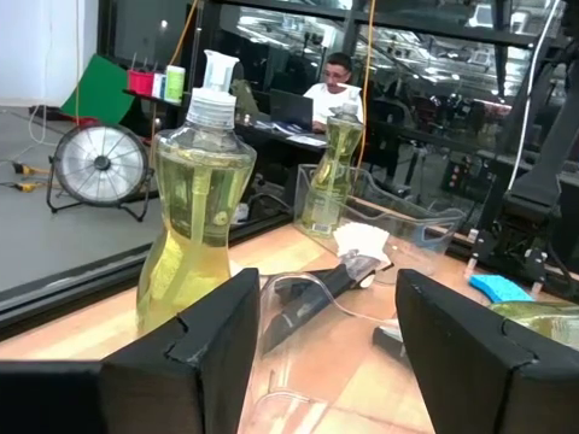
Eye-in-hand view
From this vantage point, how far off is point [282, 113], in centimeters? approximately 221.8 centimeters
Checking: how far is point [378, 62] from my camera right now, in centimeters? approximately 345.6 centimeters
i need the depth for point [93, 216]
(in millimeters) approximately 2547 millimeters
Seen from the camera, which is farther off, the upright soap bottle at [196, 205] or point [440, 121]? point [440, 121]
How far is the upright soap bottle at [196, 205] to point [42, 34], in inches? approximately 202.2 inches
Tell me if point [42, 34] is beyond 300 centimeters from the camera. yep
